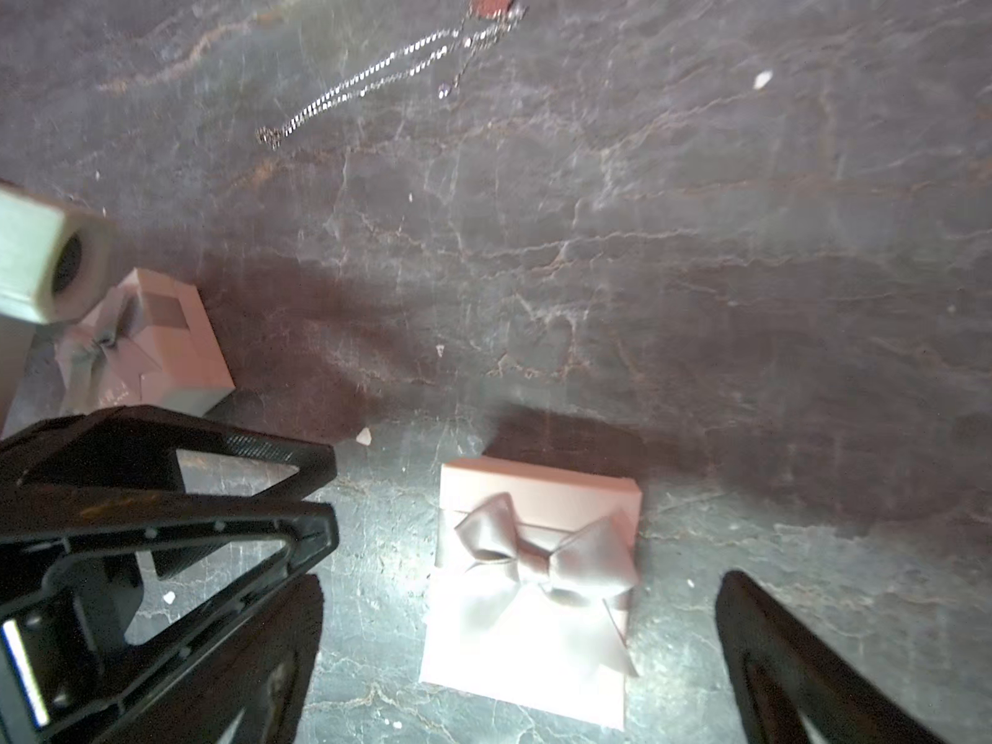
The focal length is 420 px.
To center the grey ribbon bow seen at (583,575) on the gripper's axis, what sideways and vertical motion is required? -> Aligning the claw with the grey ribbon bow seen at (583,575) in the end effector's frame takes 0.023 m to the right and 0.034 m down.
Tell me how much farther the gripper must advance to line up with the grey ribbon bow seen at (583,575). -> In the gripper's forward direction, the gap from the tips to the grey ribbon bow seen at (583,575) measures 0.034 m.
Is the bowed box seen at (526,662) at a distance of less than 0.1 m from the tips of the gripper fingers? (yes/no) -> yes
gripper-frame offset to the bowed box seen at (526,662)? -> In the end effector's frame, the offset from the fingertips to the bowed box seen at (526,662) is 0.004 m to the right, 0.064 m down and 0.025 m forward.
